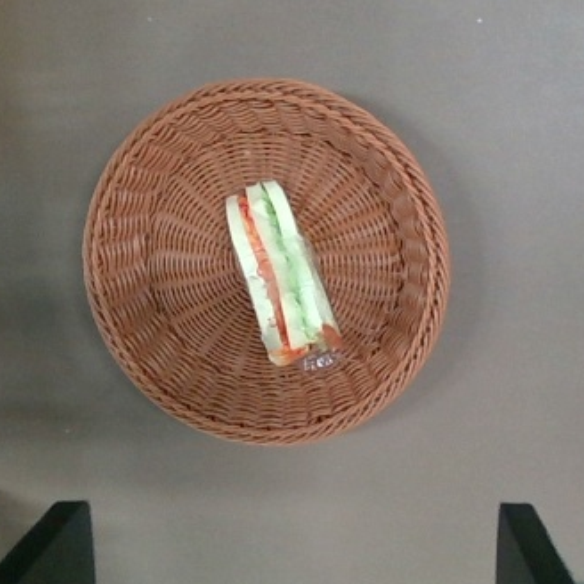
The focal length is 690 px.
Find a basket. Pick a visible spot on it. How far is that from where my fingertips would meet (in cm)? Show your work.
Where the fingertips would meet: pixel (300, 513), depth ≈ 16.3 cm
Basket: pixel (143, 319), depth ≈ 59.2 cm
Ahead = object depth − fingertip depth = 59.2 − 16.3 = 42.9 cm
Right of the fingertips ≈ -16.7 cm
Down from the fingertips ≈ -2.9 cm
Distance = √(ahead² + right² + down²) = √(42.9² + (-16.7)² + (-2.9)²) = 46.1 cm
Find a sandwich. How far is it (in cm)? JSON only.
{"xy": [282, 275], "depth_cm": 53.4}
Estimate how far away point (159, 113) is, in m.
0.52
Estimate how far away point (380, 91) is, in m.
0.56
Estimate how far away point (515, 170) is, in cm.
56.3
